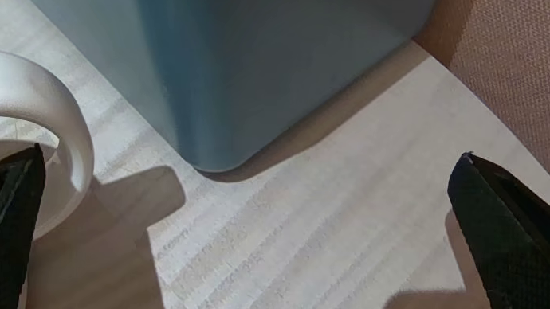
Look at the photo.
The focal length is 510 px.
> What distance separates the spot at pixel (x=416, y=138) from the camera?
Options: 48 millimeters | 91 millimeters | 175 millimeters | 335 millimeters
175 millimeters
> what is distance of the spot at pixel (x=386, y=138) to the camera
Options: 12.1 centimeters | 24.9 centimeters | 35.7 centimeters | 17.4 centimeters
17.4 centimeters
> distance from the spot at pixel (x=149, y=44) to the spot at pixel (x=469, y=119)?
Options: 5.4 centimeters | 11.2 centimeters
11.2 centimeters
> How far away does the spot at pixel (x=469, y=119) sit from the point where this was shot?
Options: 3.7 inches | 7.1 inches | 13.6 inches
7.1 inches
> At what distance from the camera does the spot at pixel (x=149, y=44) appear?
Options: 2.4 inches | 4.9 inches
4.9 inches
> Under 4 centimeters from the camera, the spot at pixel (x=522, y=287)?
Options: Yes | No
No
